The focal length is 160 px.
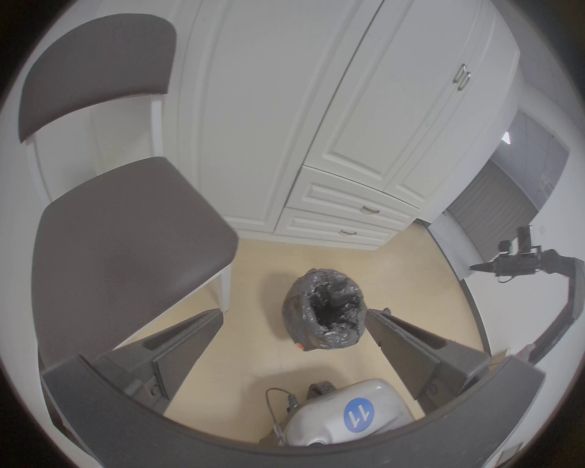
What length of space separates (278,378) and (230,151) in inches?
30.64

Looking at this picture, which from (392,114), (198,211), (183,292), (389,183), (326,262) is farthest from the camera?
(326,262)

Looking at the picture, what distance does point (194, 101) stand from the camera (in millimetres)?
293

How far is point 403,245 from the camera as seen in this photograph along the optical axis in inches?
52.95

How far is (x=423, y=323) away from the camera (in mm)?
802

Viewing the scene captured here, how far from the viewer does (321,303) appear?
1.802 feet

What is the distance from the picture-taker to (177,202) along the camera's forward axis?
247 millimetres

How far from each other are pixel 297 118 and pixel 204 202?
13.28 inches

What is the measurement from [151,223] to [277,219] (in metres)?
0.516

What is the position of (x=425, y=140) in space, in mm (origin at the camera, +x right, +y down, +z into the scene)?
(524, -369, 441)

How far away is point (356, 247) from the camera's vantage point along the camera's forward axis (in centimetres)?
100.2

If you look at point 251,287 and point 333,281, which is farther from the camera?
point 251,287

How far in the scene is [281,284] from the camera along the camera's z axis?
2.274 ft

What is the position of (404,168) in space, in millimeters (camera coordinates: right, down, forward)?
(475, -277, 546)

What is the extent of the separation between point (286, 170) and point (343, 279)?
42.0 centimetres

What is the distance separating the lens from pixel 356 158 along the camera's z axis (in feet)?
1.652

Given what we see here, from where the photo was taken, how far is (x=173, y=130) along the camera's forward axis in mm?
334

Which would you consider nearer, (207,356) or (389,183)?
(207,356)

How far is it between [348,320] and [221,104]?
71.3 cm

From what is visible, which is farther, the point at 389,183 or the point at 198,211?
the point at 389,183

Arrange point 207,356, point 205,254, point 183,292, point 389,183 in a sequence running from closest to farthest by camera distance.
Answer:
1. point 183,292
2. point 205,254
3. point 207,356
4. point 389,183

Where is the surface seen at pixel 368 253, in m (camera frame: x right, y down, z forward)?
(0.553, 0.134, 1.063)

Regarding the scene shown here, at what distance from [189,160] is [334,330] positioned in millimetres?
672
